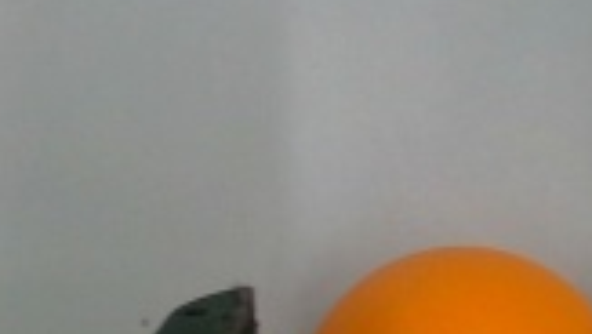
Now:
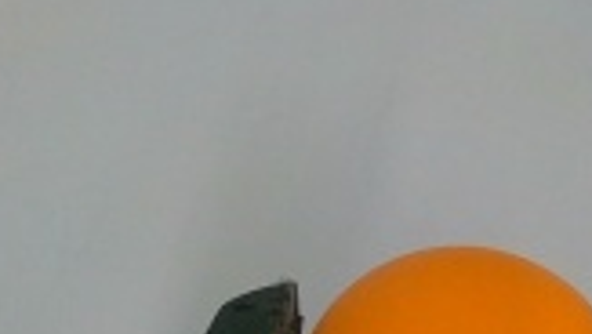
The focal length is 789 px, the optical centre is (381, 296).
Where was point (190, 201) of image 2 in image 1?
out of view
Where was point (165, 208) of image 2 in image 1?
out of view
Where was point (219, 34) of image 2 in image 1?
out of view
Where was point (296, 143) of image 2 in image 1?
out of view
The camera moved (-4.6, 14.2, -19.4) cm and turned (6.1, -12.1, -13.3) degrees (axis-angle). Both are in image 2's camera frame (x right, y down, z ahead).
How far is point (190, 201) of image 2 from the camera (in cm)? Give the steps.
Same point in image 1: out of view, so can't triangulate
Depth ≈ 31.4 cm
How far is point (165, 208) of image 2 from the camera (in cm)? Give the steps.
Same point in image 1: out of view, so can't triangulate
Depth ≈ 31.5 cm
